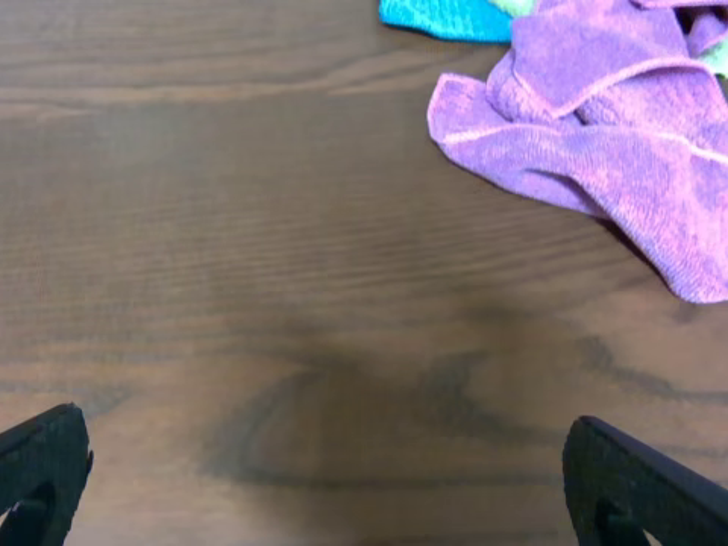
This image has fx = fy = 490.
measured depth of the surface at (170,405) ... 20.6 centimetres
the surface at (608,132) depth (from camera) ... 25.0 centimetres
the surface at (269,126) depth from viewpoint ... 29.4 centimetres
the surface at (511,82) depth value ... 29.5 centimetres
closer to viewer the surface at (666,29) vs the surface at (624,342) ... the surface at (624,342)
est. distance the surface at (269,126) to the surface at (511,82) ... 14.6 centimetres
